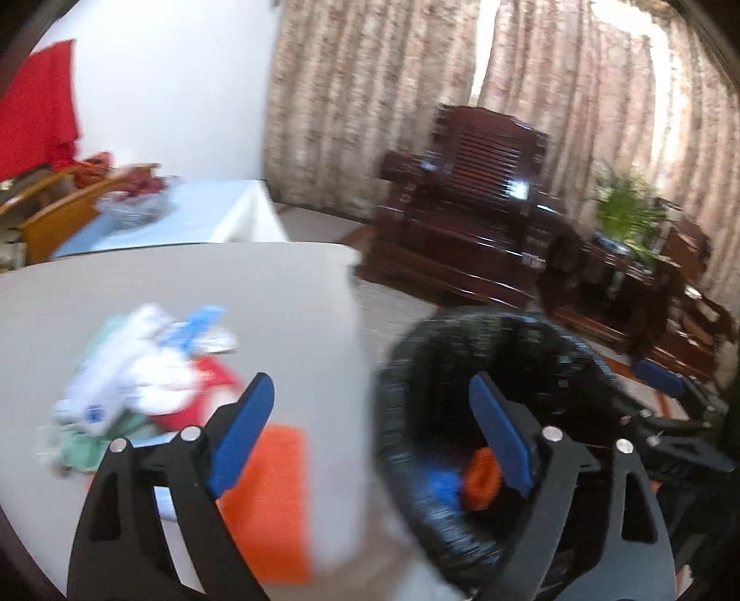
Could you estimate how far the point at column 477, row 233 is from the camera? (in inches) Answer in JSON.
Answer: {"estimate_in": 47.2}
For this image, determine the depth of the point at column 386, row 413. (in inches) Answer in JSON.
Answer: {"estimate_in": 8.5}
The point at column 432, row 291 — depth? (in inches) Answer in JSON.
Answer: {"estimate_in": 55.7}
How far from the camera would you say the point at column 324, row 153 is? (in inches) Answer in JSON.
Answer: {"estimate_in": 79.5}
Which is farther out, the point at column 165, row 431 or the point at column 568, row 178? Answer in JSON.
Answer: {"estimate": "point at column 568, row 178"}
